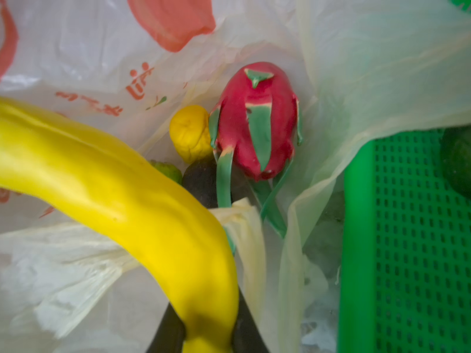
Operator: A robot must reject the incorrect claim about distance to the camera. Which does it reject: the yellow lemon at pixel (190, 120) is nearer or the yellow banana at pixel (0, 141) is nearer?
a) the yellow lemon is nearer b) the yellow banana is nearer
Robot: a)
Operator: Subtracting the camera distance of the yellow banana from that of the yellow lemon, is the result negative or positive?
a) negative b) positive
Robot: b)
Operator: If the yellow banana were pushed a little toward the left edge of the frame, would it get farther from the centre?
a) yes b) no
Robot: a)
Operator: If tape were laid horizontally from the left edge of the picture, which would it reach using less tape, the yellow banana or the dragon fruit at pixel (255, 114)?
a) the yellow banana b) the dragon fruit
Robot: a)
